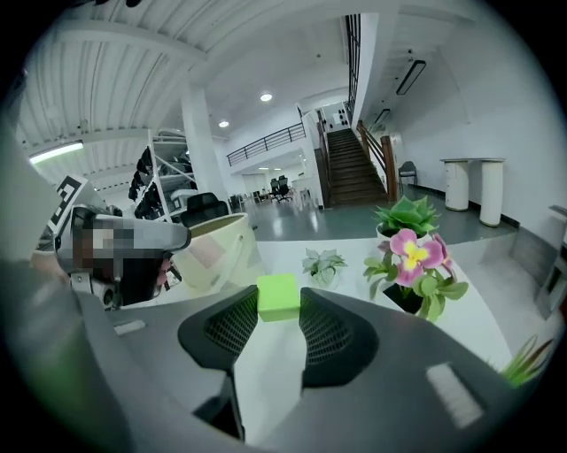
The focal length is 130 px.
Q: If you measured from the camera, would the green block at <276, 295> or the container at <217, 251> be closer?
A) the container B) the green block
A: B
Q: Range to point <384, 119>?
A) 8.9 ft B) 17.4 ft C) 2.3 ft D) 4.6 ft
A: A
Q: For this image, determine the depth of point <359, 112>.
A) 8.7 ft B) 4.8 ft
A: A
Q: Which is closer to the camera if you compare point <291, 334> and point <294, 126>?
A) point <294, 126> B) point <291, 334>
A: B
